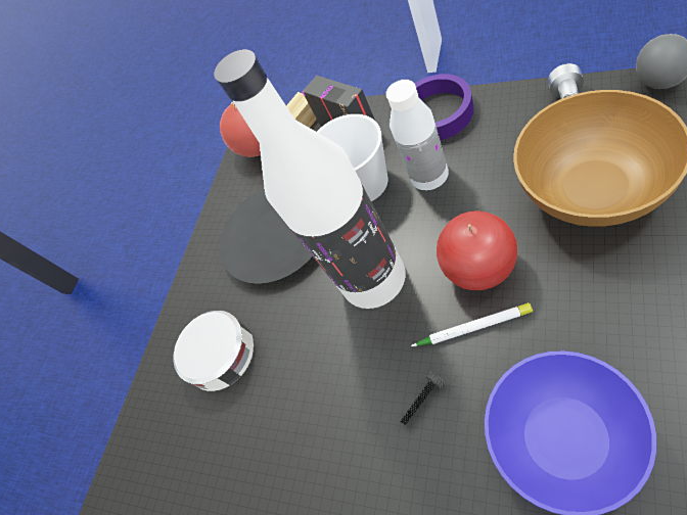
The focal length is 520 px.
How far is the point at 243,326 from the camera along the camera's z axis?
58.8 cm

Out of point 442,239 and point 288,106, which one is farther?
point 288,106

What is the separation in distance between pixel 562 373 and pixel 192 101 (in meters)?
2.429

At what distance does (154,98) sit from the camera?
265.5 centimetres

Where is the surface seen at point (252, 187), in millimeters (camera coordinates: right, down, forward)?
(-127, -97, 726)

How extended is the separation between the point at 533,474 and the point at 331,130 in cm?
42.8

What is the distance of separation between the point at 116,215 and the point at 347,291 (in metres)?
2.022

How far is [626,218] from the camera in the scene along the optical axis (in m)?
0.459

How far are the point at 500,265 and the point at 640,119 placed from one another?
0.731ft

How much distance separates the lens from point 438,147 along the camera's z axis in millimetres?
573

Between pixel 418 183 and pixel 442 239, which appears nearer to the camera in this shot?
pixel 442 239

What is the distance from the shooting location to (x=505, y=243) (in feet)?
1.572

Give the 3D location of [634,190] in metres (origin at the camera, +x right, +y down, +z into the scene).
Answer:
(0.298, -0.069, 0.519)

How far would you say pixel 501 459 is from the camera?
0.417m

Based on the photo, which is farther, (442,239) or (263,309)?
(263,309)

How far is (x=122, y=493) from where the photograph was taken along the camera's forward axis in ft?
1.836

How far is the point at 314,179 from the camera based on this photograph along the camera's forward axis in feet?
1.319
